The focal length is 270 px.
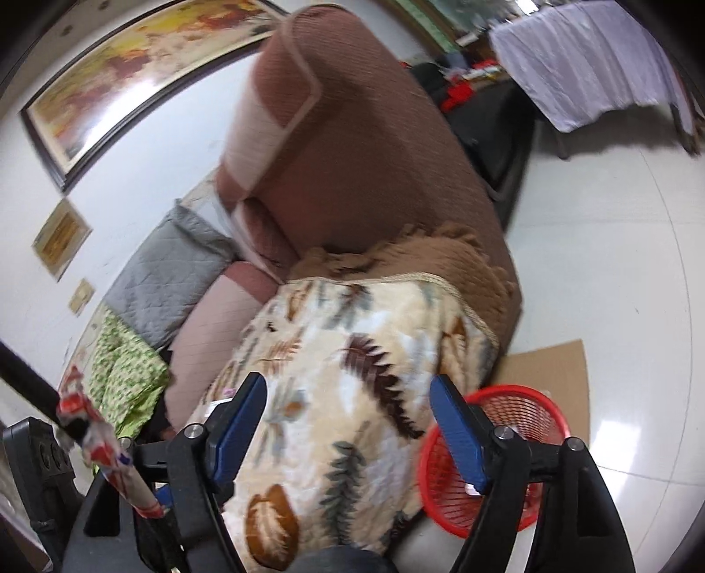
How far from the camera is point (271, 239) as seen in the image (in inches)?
38.81

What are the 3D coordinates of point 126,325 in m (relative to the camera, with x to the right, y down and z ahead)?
(-0.878, 0.084, 0.805)

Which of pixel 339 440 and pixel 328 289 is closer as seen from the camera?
pixel 339 440

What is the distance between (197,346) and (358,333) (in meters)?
0.711

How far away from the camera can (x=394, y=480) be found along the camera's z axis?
13.63 inches

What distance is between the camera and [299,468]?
1.067 ft

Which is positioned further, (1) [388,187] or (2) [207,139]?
(2) [207,139]

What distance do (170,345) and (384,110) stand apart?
1.022 m

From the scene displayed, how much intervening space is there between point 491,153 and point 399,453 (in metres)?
0.993

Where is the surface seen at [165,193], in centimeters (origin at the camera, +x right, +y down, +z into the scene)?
(-84.2, -51.4, 96.5)

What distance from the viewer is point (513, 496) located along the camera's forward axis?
0.168 ft

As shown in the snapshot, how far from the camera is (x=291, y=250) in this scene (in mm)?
1024

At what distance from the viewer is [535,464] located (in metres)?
0.063

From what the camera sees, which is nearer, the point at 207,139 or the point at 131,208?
the point at 131,208

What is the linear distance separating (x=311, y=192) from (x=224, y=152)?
37.6cm

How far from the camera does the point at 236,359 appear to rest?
0.787 metres

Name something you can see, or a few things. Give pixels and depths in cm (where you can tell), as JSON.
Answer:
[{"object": "basket", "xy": [529, 423], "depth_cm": 30.7}, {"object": "grey cushion", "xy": [163, 273], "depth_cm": 87.6}, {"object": "white tiled floor", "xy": [617, 265]}, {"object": "brown sofa", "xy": [353, 146], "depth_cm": 43.7}]

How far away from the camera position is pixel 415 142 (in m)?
0.403
